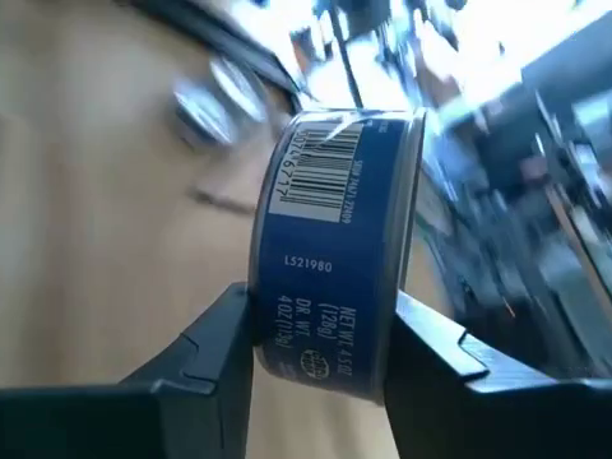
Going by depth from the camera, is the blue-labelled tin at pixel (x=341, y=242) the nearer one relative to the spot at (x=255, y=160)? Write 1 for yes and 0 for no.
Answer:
1
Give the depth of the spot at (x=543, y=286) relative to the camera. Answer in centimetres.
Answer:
308.8 centimetres
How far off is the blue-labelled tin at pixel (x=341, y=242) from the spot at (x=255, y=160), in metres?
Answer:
0.485 metres
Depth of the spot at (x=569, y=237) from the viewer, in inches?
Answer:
120.5 inches
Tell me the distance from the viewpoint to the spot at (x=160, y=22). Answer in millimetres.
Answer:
526 millimetres
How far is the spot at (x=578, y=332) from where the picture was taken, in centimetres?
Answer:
285.6 centimetres
